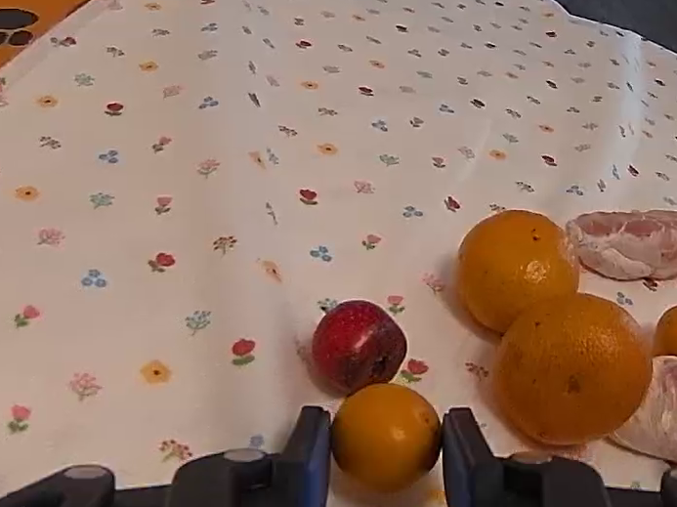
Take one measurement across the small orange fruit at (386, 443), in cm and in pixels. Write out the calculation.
Physical size ~ 2.3 cm
Edges: (386, 383), (386, 492)
Size in pixels = 492 - 383 = 109 px
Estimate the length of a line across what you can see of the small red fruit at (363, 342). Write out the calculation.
Physical size ~ 2.5 cm
Edges: (309, 361), (401, 329)
Size in pixels = sqrt((401 - 309)**2 + (361 - 329)**2) = 97 px
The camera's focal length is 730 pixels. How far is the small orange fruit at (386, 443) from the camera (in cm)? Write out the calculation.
Depth = focal length * physical size / size in pixels = 730 * 2.3 / 109 = 15.4 cm
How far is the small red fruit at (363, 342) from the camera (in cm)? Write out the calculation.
Depth = focal length * physical size / size in pixels = 730 * 2.5 / 97 = 18.8 cm
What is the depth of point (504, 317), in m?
0.216
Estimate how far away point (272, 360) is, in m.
0.188
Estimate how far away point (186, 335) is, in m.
0.190
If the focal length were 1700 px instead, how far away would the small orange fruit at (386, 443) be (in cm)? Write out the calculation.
Depth = focal length * physical size / size in pixels = 1700 * 2.3 / 109 = 35.9 cm
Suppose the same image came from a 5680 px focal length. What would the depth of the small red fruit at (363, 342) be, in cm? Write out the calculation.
Depth = focal length * physical size / size in pixels = 5680 * 2.5 / 97 = 146.4 cm
